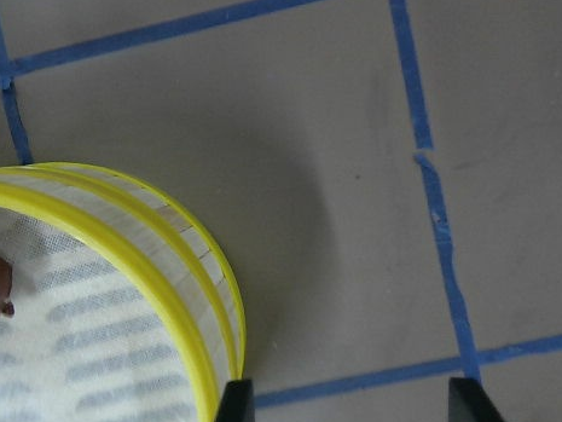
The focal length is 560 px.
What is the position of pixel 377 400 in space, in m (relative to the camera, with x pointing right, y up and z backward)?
(0.061, -0.120, -0.354)

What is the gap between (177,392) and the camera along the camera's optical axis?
0.280 m

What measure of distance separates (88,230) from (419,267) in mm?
198

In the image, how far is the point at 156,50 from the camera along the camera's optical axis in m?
0.343

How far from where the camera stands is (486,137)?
328 mm

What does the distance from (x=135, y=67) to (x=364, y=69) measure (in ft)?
0.453

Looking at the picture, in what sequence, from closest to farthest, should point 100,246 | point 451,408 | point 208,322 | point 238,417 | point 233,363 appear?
point 238,417 → point 451,408 → point 100,246 → point 208,322 → point 233,363

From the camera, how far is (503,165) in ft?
1.078

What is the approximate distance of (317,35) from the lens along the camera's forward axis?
332mm

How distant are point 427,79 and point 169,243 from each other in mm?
177

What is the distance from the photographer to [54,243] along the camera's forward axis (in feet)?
0.901

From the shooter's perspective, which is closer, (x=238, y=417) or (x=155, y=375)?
(x=238, y=417)

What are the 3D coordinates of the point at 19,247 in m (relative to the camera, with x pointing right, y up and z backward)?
(-0.123, -0.017, -0.273)

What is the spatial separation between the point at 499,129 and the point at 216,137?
0.169 m

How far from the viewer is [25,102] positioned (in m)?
0.354

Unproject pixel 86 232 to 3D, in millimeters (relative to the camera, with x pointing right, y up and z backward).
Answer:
(-78, -9, -230)

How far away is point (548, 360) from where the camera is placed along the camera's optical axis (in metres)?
0.338

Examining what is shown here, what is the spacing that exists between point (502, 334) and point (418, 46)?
18.1cm

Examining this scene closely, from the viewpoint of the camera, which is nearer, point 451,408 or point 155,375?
point 451,408

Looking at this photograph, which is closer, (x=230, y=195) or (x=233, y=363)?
(x=233, y=363)

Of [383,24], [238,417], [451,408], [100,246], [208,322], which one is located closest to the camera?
[238,417]

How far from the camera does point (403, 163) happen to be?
33.6 cm

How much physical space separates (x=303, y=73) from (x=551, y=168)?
6.21 inches
